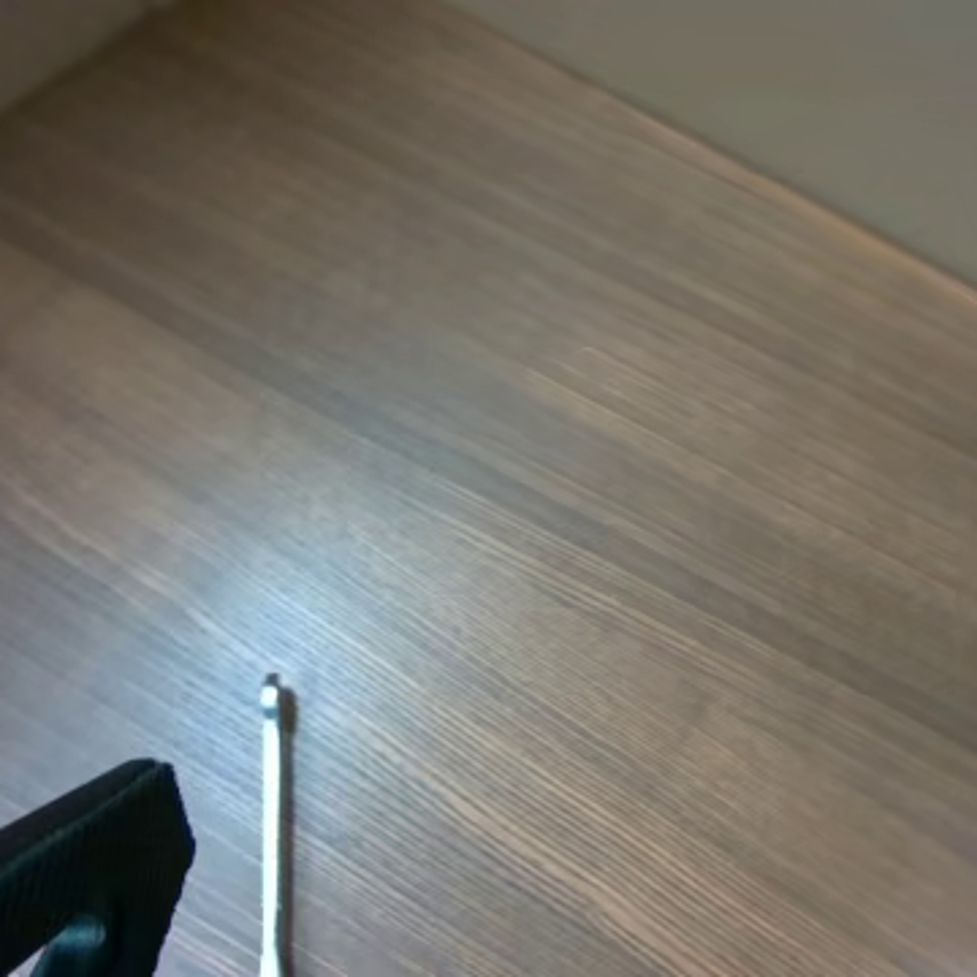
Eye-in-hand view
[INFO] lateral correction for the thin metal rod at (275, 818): left
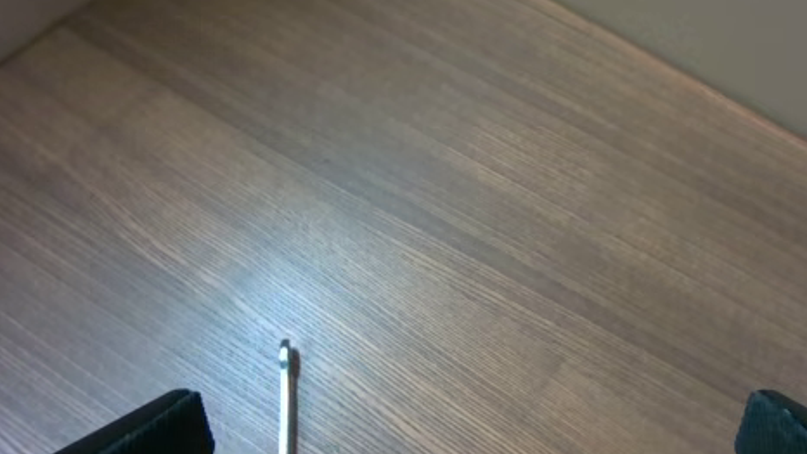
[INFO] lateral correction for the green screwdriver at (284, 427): left
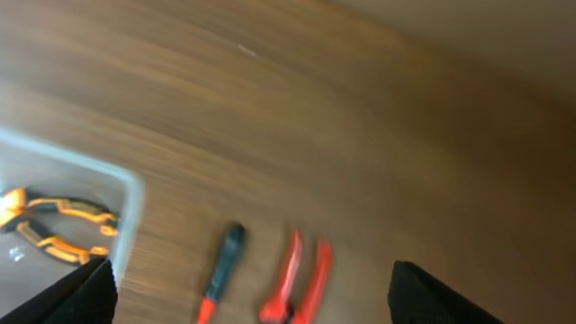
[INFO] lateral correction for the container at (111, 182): left
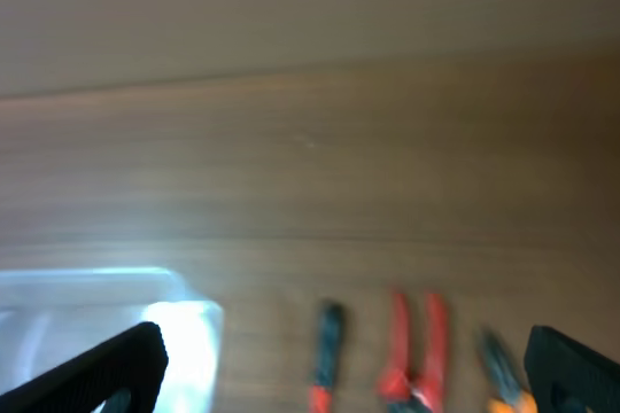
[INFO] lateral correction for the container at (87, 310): left
